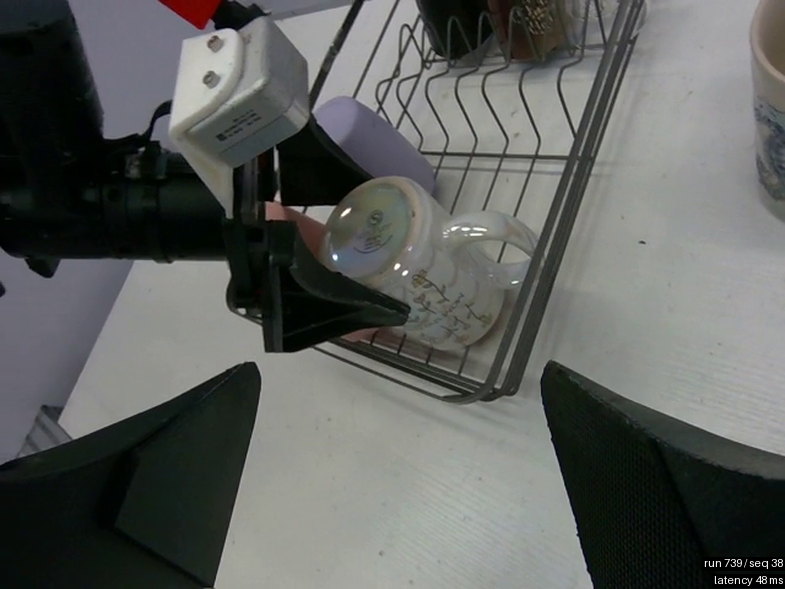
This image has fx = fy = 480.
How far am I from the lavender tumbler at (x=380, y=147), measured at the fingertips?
Approximately 27.0 cm.
